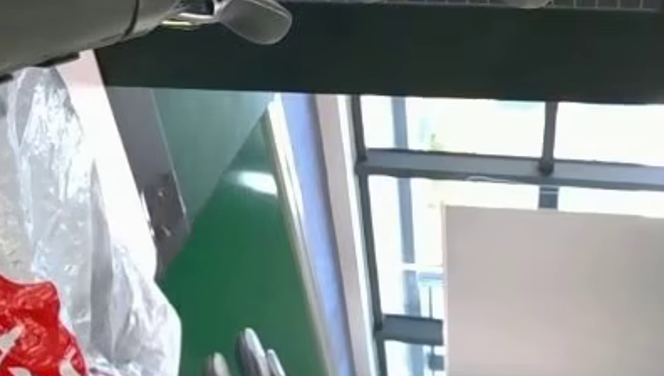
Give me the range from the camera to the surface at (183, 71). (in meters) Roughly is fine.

The depth is 0.31 m.

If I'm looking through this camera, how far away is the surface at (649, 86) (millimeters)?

About 258 mm.

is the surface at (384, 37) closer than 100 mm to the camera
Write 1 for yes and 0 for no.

0

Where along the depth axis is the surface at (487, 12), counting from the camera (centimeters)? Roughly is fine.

Its depth is about 26 cm.

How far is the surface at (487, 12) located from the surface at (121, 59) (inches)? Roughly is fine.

They're about 6 in apart.

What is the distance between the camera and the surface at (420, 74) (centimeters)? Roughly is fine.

It's about 28 cm away.

